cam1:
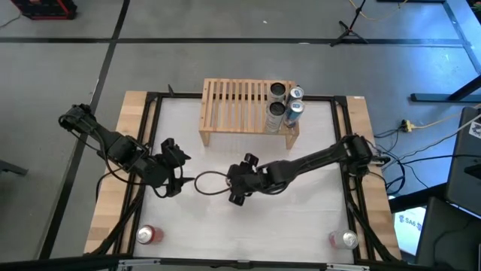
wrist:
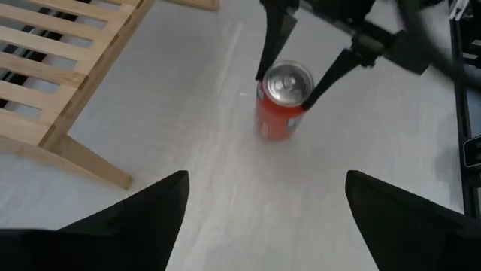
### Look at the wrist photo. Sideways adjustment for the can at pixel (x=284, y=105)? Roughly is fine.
0.04 m to the right

